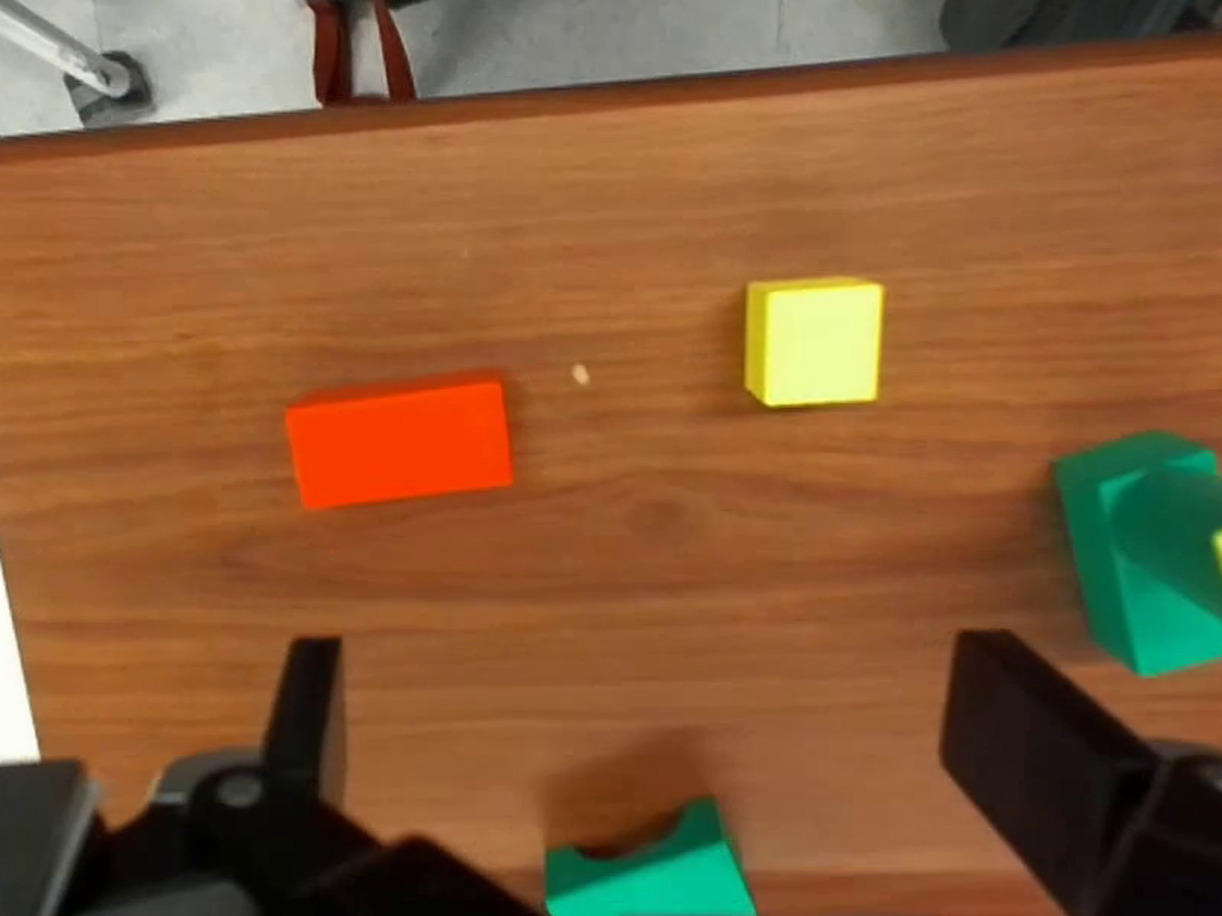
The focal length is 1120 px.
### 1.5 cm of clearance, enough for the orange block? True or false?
false

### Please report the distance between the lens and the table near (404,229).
32.1 cm

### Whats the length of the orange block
6.0 cm

